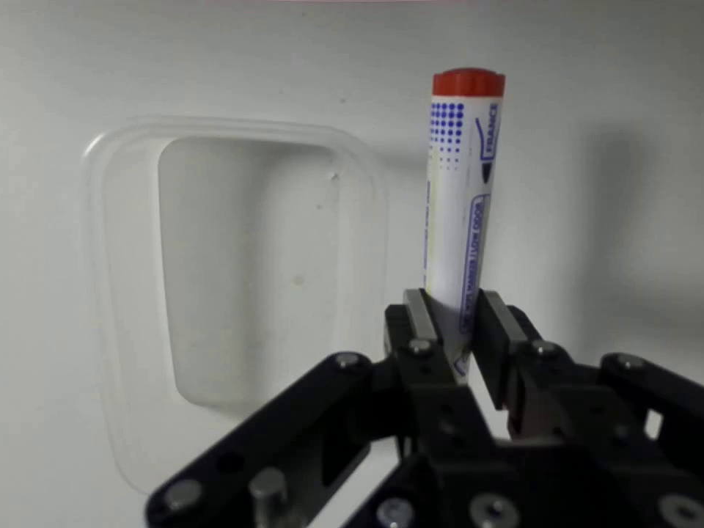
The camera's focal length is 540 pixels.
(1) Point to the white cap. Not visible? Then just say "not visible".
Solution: not visible
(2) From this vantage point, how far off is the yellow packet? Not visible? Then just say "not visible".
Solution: not visible
